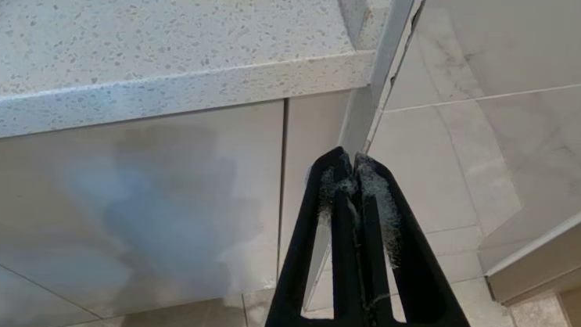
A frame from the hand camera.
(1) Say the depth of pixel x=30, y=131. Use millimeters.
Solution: The depth is 315 mm.
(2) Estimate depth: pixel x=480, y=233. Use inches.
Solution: 26.4 in from the camera.
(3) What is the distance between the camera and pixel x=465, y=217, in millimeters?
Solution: About 597 mm from the camera.
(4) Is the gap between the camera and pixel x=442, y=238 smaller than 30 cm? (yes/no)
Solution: No
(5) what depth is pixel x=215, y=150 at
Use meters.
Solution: That's 0.416 m.
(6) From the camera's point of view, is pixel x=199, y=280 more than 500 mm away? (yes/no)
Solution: Yes
